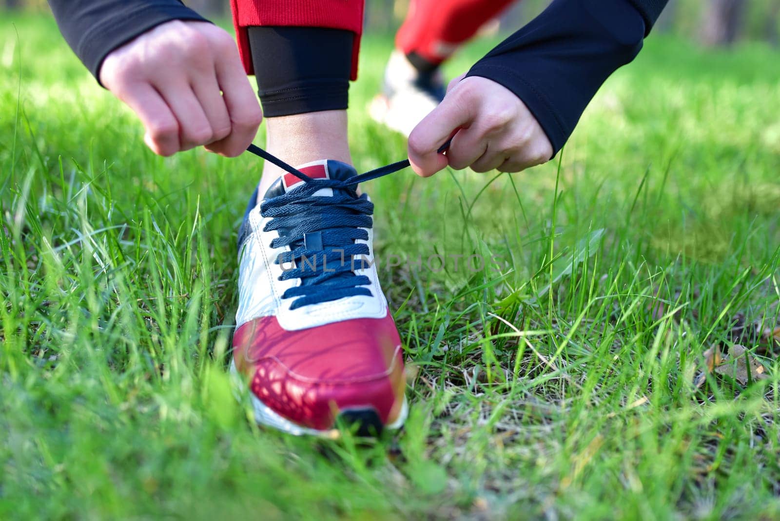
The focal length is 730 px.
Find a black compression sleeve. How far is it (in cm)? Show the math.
Pixel: (301, 68)
Opposite edges: (252, 62), (349, 74)
Size in pixels = √((349 − 252)² + (74 − 62)²) = 98 px
Actual size ≈ 7.3 cm
Depth = focal length × actual size / size in pixels = 730 × 7.3 / 98 = 54.4 cm
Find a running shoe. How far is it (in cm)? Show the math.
Pixel: (315, 310)
Opposite edges: (299, 168), (331, 434)
Size in pixels = √((331 − 299)² + (434 − 168)²) = 268 px
Actual size ≈ 17.6 cm
Depth = focal length × actual size / size in pixels = 730 × 17.6 / 268 = 47.9 cm
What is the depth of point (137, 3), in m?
0.414
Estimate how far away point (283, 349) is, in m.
0.457
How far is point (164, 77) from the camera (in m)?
0.413
